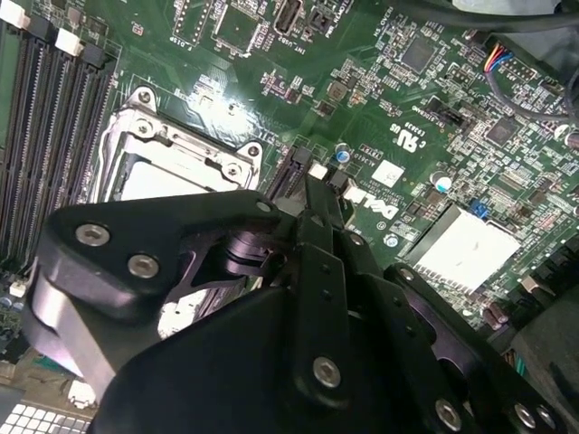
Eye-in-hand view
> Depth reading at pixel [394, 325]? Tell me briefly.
Close to 86 millimeters.
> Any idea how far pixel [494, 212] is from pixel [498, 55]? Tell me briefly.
roughly 90 millimeters
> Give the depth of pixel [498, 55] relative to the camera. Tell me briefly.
I'd say 140 millimeters.
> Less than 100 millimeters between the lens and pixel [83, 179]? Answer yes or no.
No.
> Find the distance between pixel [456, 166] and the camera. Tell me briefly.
The camera is 183 millimeters from pixel [456, 166].
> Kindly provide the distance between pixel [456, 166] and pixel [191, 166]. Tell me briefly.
It's about 134 millimeters.
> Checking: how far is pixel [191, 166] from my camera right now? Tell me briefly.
Depth: 176 millimeters.
